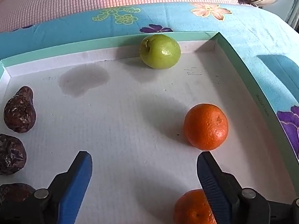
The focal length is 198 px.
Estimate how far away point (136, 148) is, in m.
0.168
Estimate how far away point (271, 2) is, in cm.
40.0
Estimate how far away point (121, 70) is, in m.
0.227
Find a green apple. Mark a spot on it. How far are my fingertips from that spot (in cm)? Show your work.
Where the fingertips would meet: at (144, 158), depth ≈ 12.9 cm
Green apple: at (160, 52), depth ≈ 19.6 cm
Forward = object depth - fingertip depth = 19.6 - 12.9 = 6.7 cm
Right of the fingertips ≈ 1.6 cm
Down from the fingertips ≈ -8.9 cm
Straight-line distance = √(forward² + right² + down²) = √(6.7² + 1.6² + (-8.9)²) = 11.3 cm
